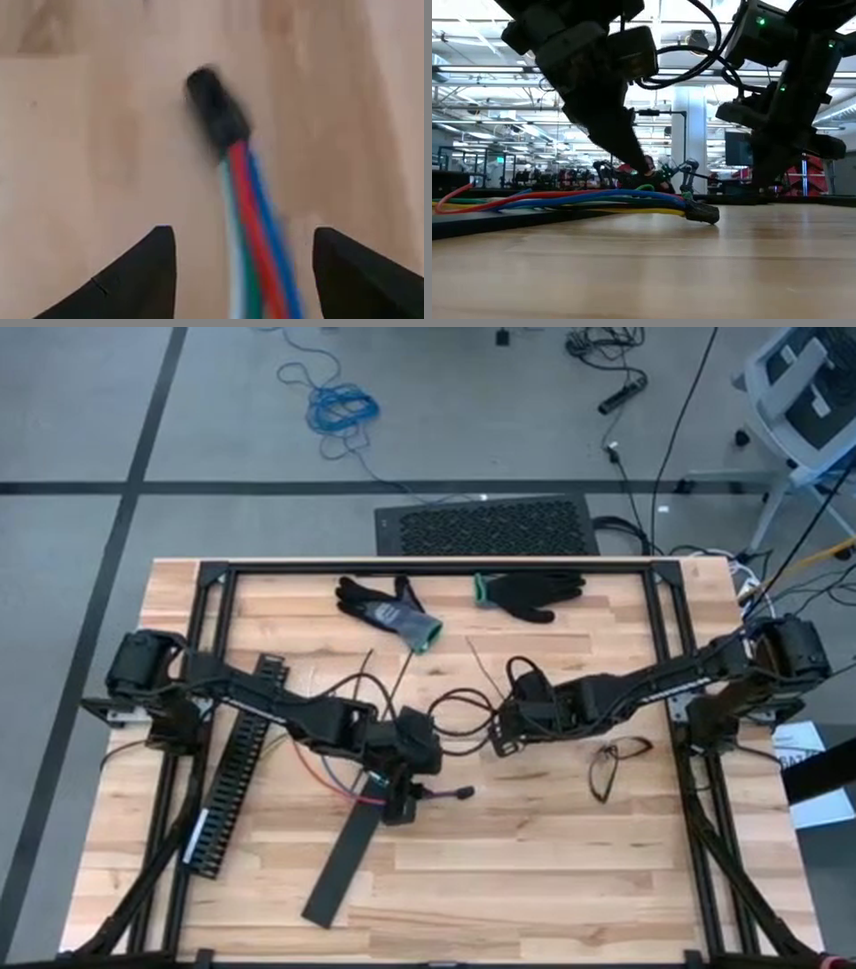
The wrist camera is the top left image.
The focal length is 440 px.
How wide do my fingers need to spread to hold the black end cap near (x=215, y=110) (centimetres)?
2 centimetres.
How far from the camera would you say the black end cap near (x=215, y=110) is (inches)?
7 inches.
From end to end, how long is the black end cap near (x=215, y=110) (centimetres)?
3 centimetres.
